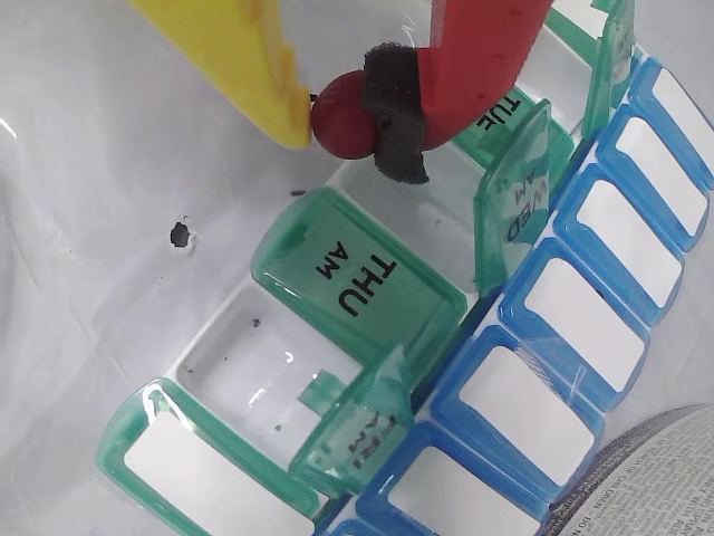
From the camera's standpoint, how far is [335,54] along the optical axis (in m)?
0.20

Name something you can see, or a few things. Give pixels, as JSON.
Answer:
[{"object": "shut THU AM lid", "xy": [363, 279]}, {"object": "red ball", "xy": [344, 111]}]

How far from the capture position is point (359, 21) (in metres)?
0.19
